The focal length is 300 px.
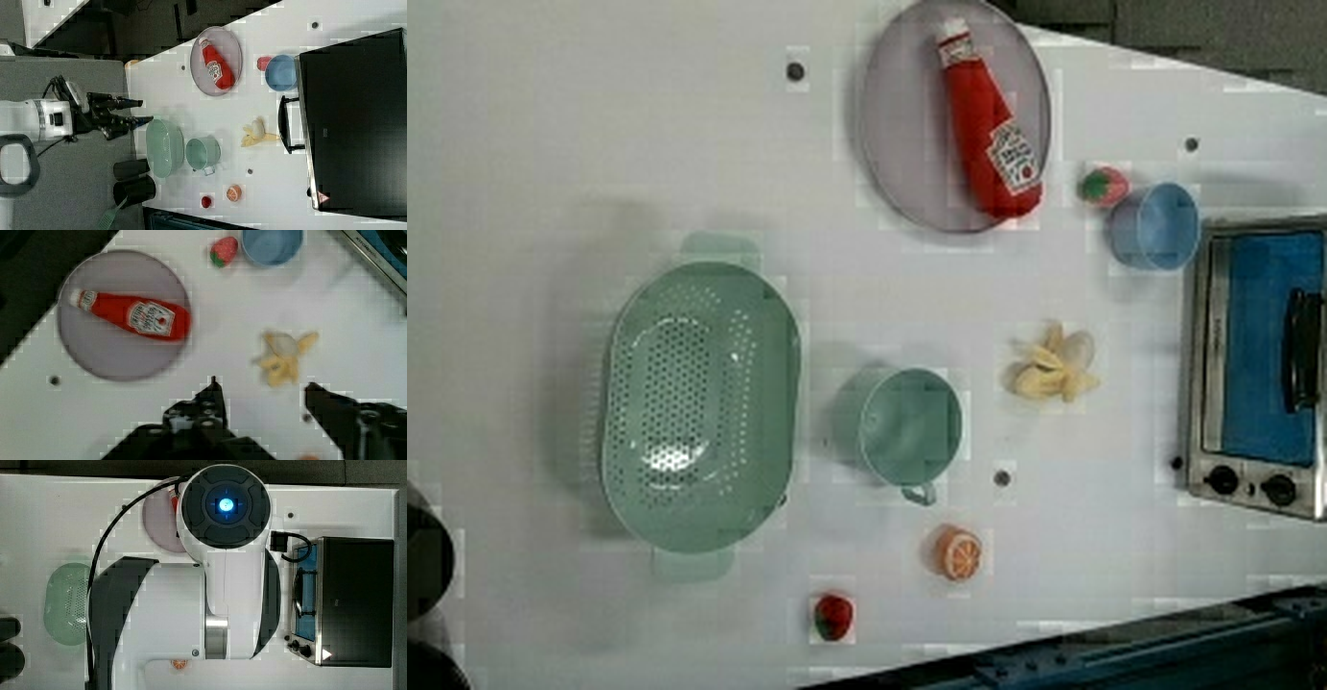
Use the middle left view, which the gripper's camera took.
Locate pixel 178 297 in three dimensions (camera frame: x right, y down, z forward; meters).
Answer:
(-0.057, -0.085, 0.565)

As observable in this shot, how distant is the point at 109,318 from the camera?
0.543 meters

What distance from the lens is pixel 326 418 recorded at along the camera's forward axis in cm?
15.4

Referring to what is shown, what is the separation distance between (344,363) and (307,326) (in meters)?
0.100

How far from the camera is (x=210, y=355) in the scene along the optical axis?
56.3 centimetres

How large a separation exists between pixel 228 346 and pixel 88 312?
0.272 metres

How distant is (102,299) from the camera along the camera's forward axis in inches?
21.23

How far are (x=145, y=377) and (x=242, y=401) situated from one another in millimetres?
190

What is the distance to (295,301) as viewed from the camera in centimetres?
56.7

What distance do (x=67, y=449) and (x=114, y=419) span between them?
0.105 metres

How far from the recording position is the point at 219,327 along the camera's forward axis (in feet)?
1.857

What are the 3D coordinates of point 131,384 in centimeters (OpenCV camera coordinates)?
(-14.4, 8.1, 56.2)

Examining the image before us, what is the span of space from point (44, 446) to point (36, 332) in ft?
0.709

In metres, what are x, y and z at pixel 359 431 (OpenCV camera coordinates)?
(0.061, 0.036, 0.120)

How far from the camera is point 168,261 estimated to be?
570 mm

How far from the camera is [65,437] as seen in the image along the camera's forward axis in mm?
559

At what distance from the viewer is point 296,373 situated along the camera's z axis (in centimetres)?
56.3

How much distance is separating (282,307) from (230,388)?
0.603 ft
